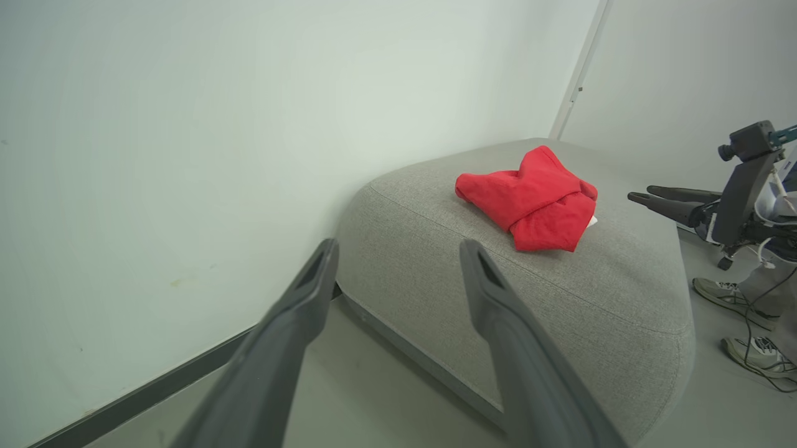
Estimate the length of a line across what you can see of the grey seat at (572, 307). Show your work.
True span ≈ 51.6 cm
Opposite edges: (398, 170), (681, 393)
Span in pixels = √((681 − 398)² + (393 − 170)²) = 360 px
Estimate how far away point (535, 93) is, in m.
1.164
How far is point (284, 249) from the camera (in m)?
0.541
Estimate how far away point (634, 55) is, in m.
1.241
